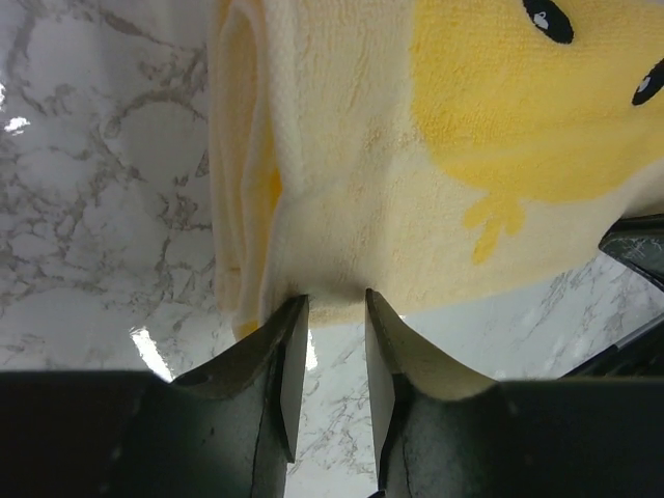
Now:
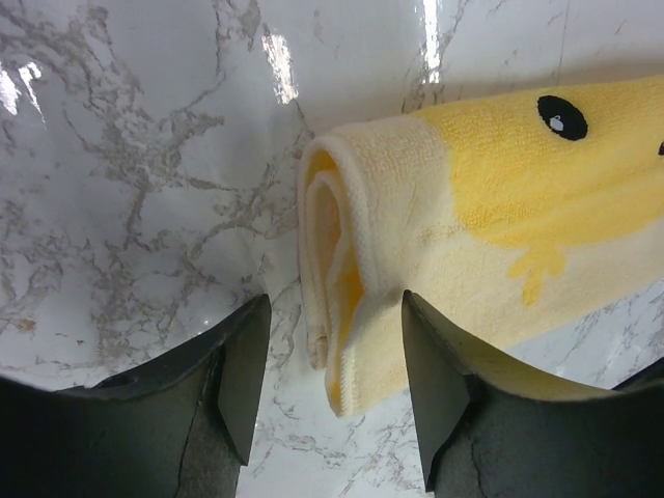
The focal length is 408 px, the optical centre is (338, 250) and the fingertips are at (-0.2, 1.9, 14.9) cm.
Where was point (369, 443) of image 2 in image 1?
[322, 417]
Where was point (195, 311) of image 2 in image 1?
[110, 216]
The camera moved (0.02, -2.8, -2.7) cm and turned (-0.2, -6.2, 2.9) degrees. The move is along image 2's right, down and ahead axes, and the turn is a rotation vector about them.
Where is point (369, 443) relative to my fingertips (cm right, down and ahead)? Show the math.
Same point in image 1: (322, 417)
Lens distortion: small
Corrected for the turn = (322, 417) rotated by (0.2, 6.2, -2.9) degrees = (375, 415)
Parallax in y = 415 - 443 = -28 px
Pixels from centre = 415 - 250 = 165 px
Depth = (focal length · move down - pixels from centre · move ahead) / parallax = (408 · (-2.8) - 165 · (-2.7)) / (-28) = (-1142.4 - (-445.5)) / (-28) = -696.9 / (-28) = 24.9 cm
Right of the camera = (x - centre x) · depth / focal length = (369 - 338) · 24.9 / 408 = 1.9 cm
Down from the camera = (y - centre y) · depth / focal length = (443 - 250) · 24.9 / 408 = 11.8 cm
Offset = (right, down, depth) - fingertips = (1.9, 11.8, 24.9) - (-0.2, 1.9, 14.9) = (2.1, 9.9, 10.0) cm
Between the fingers? no
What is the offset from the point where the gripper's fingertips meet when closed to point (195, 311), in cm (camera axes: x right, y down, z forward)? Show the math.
Same point in image 1: (110, 216)
Lens distortion: small
Corrected for the turn = (110, 216) rotated by (0.2, 6.2, -2.9) degrees = (163, 226)
Parallax in y = 226 - 311 = -85 px
Pixels from centre = 226 - 250 = -24 px
Depth = (focal length · move down - pixels from centre · move ahead) / parallax = (408 · (-2.8) - (-24) · (-2.7)) / (-85) = (-1142.4 - 64.8) / (-85) = -1207.2 / (-85) = 14.2 cm
Right of the camera = (x - centre x) · depth / focal length = (195 - 338) · 14.2 / 408 = -5.0 cm
Down from the camera = (y - centre y) · depth / focal length = (311 - 250) · 14.2 / 408 = 2.1 cm
Offset = (right, down, depth) - fingertips = (-5.0, 2.1, 14.2) - (-0.2, 1.9, 14.9) = (-4.8, 0.2, -0.7) cm
Between the fingers? maybe
